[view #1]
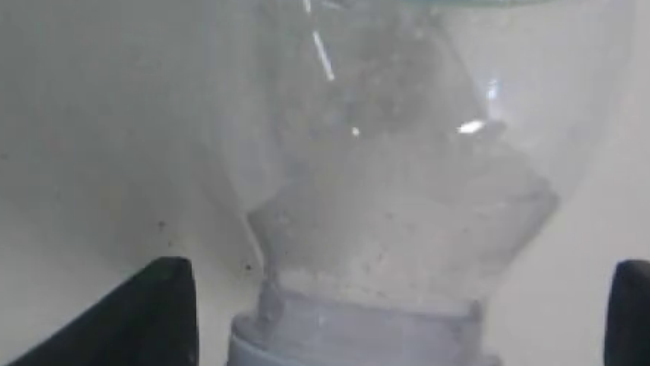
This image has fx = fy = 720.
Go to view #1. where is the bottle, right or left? Right.
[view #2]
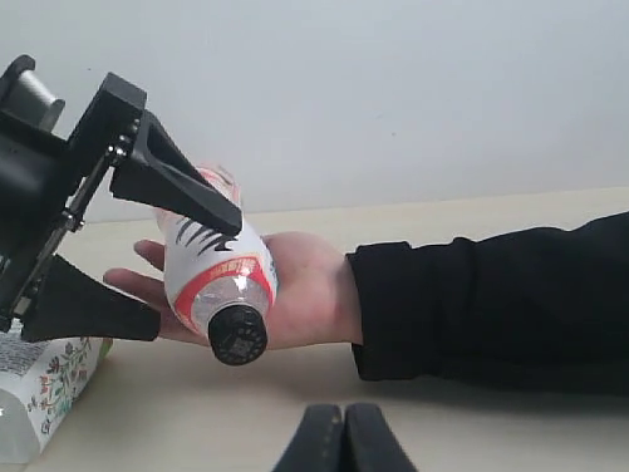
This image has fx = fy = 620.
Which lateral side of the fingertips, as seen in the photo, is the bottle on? Left.
